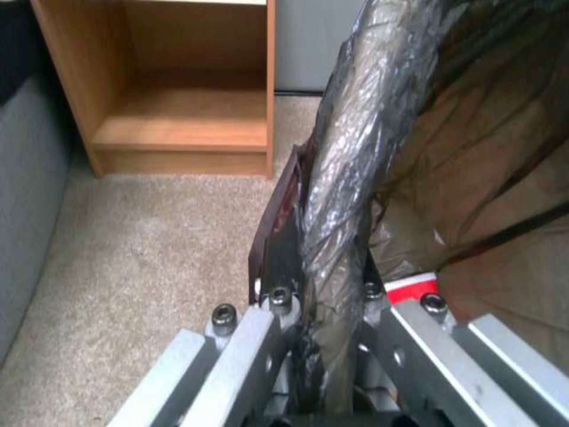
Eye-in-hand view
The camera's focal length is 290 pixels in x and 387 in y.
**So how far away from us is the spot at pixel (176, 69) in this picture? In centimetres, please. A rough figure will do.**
That's 83 centimetres.

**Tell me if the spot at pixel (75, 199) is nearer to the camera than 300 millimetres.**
no

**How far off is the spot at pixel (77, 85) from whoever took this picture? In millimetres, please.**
573 millimetres from the camera.

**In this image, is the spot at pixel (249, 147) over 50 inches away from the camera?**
no

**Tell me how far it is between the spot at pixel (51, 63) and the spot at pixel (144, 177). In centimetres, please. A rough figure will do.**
Roughly 23 centimetres.

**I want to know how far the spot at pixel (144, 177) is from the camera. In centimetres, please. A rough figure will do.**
That's 67 centimetres.

